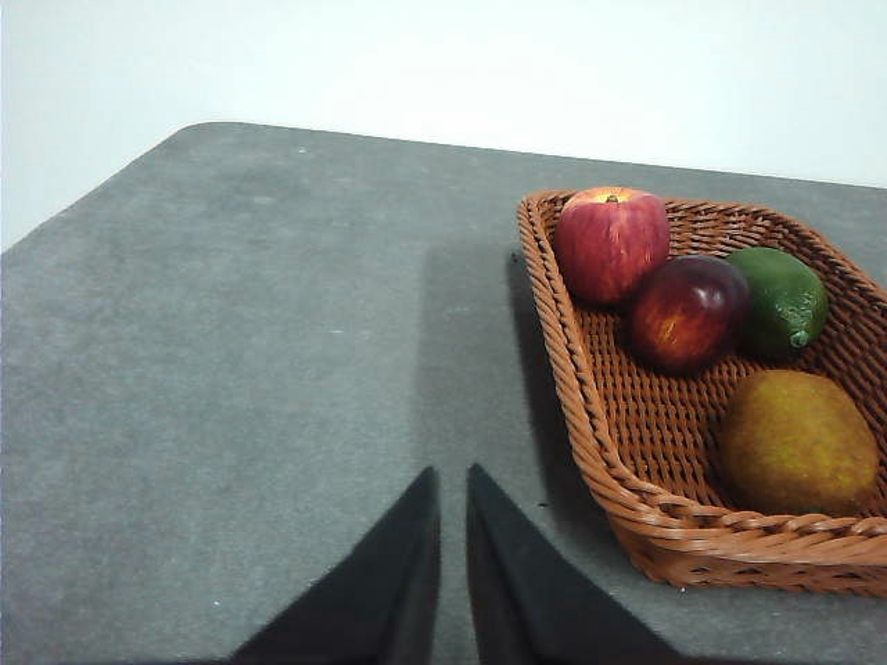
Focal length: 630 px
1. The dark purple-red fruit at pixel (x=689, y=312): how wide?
5.5 cm.
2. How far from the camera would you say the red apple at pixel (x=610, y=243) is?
36.5 cm.
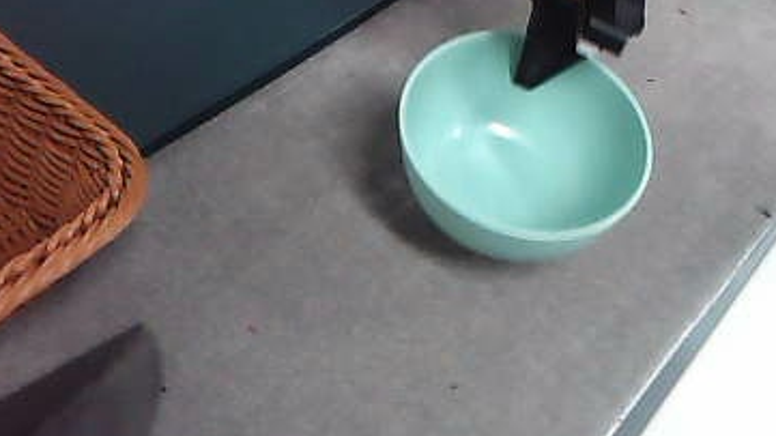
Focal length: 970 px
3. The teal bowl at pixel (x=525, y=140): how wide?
12.1 cm.
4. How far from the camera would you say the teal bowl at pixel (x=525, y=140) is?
50.1 cm.
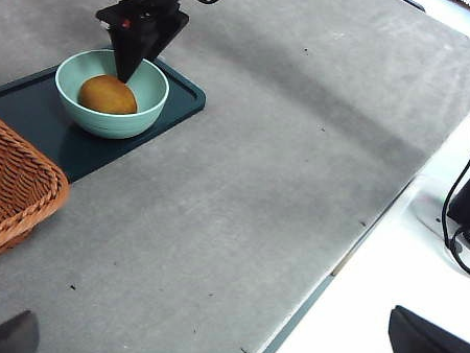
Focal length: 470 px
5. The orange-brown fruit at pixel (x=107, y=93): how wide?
6.1 cm.
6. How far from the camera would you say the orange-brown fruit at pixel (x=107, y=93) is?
52.0 cm.
